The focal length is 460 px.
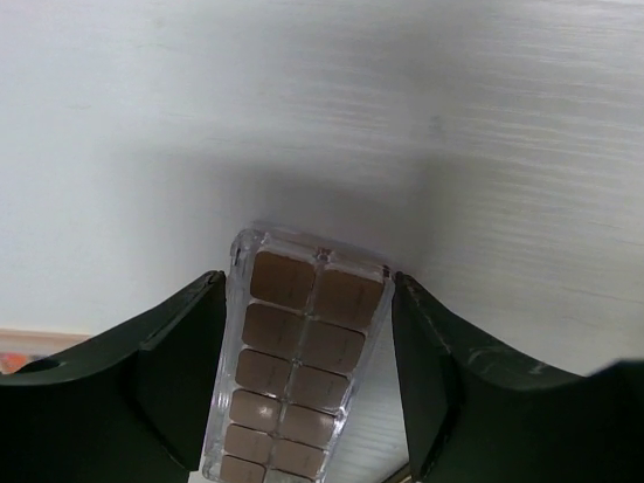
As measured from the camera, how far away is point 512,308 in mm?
143

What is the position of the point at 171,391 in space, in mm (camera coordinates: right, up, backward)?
(-32, -31, -97)

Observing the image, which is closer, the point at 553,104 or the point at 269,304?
the point at 553,104

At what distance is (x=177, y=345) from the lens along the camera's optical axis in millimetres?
100

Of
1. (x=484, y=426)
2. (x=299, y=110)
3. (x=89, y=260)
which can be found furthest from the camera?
(x=89, y=260)

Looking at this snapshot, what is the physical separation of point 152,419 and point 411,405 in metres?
0.059

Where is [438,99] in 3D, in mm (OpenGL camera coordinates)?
(31, 37, -119)

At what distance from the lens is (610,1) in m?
0.100

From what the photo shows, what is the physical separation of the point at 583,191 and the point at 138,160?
0.133 metres

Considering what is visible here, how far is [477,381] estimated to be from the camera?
6.4 cm

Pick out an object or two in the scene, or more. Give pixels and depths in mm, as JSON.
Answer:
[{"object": "brownish palette", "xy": [300, 380], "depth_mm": 155}]

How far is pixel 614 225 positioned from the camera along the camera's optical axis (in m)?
0.124

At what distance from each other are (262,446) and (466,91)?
0.449 feet

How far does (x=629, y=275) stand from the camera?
5.09 inches

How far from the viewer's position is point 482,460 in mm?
63

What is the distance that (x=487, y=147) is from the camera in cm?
12.2

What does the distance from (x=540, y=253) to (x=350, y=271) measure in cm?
5.6
